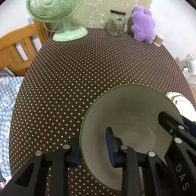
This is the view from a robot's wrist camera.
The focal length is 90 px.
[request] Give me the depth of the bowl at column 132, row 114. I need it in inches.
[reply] about 5.0 in
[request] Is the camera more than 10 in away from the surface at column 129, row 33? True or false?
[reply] true
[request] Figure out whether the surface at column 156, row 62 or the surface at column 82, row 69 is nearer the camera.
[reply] the surface at column 82, row 69
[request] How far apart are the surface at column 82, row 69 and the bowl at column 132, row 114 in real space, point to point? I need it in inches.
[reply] about 7.3 in
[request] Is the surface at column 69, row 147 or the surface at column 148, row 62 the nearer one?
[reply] the surface at column 69, row 147
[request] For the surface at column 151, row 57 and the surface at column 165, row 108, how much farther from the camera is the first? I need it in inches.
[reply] about 8.7 in
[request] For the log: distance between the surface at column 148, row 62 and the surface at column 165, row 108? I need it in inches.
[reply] about 10.5 in
